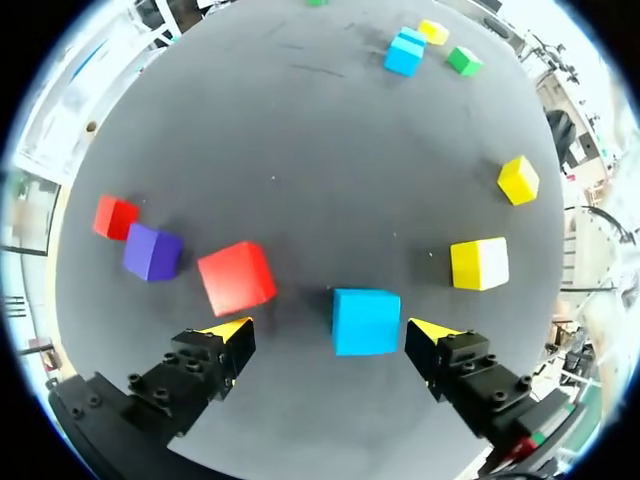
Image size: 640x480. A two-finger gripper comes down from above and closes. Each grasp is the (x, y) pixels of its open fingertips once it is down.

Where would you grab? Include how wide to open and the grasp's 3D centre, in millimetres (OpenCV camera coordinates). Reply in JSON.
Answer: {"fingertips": [[314, 316], [402, 314]], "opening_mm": 53, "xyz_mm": [18, 41, 115]}

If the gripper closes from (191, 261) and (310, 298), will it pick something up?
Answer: Yes

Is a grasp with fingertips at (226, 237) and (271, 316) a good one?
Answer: Yes

